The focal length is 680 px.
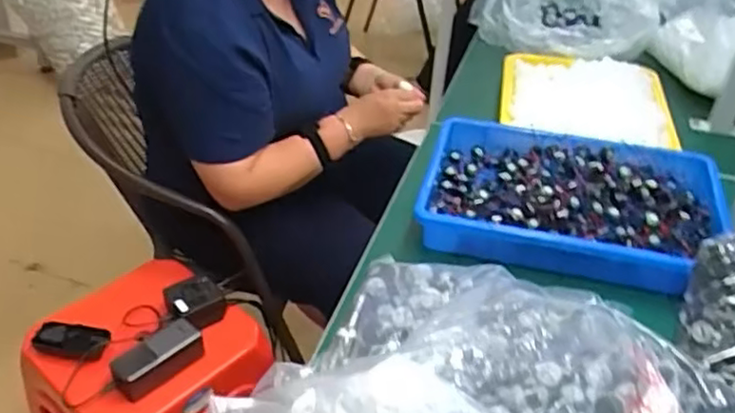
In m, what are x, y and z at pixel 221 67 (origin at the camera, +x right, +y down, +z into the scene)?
(-0.220, -0.209, 1.026)

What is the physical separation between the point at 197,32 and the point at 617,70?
74.8 centimetres

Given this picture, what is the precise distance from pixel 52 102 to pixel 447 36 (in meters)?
1.581

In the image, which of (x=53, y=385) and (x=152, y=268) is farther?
(x=152, y=268)

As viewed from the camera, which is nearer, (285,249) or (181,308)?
(181,308)

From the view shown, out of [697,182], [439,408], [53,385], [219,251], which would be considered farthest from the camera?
[219,251]

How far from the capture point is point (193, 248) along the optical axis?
1.280 metres

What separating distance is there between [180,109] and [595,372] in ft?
2.824

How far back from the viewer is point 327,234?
1.190m

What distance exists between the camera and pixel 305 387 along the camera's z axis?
0.483 m

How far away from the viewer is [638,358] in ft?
1.827

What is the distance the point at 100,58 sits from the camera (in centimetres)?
138.7

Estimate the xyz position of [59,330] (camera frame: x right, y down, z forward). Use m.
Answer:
(-0.476, 0.192, 1.053)

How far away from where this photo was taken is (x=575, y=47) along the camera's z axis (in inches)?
51.93

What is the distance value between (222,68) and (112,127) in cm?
47.7

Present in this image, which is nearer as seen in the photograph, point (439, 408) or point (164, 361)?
point (439, 408)

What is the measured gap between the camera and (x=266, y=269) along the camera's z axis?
4.038 feet

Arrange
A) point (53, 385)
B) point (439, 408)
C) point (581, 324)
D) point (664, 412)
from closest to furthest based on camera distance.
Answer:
point (439, 408) → point (664, 412) → point (581, 324) → point (53, 385)

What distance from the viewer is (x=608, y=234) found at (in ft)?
2.584

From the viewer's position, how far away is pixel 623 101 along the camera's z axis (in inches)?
49.66

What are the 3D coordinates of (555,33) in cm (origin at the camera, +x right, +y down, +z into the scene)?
(36.6, -33.6, 133.3)

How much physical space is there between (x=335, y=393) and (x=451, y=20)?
98.28 inches

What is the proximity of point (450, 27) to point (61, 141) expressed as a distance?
1.572 metres
